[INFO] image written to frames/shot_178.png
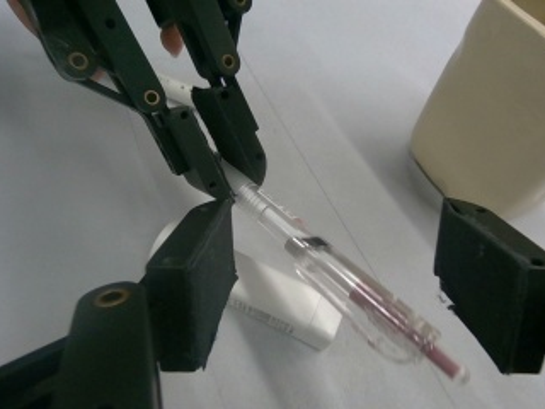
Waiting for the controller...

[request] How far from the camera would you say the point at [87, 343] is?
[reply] 5.6cm
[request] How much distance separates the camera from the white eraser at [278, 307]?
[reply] 15.8cm
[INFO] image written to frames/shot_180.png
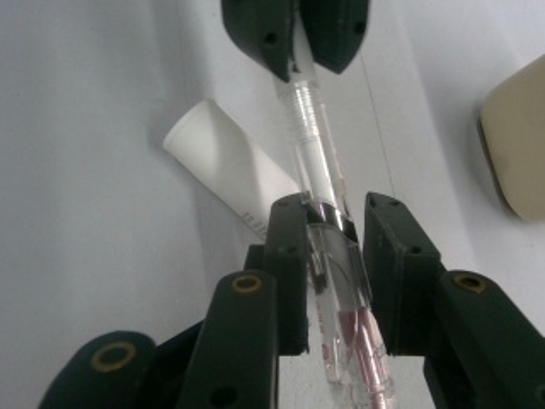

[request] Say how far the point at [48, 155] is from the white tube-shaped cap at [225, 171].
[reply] 6.0cm
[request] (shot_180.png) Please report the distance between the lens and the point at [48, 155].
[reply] 13.0cm
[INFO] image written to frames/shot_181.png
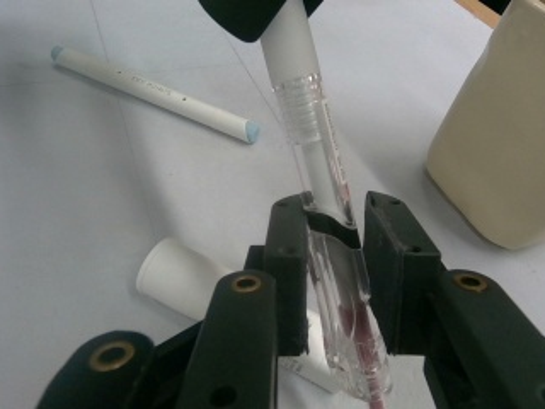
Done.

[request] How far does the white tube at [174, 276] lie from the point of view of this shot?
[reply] 14.3cm
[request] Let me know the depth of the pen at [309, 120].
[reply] 9.0cm
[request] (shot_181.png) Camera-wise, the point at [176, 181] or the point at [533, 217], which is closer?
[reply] The point at [533, 217]
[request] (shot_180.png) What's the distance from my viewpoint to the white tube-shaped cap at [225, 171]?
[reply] 12.6cm
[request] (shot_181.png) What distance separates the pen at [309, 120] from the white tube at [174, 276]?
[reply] 8.5cm
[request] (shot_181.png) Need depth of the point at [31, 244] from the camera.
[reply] 17.1cm
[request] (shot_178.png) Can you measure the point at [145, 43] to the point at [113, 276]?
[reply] 18.6cm
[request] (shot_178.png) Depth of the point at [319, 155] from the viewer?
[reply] 23.6cm
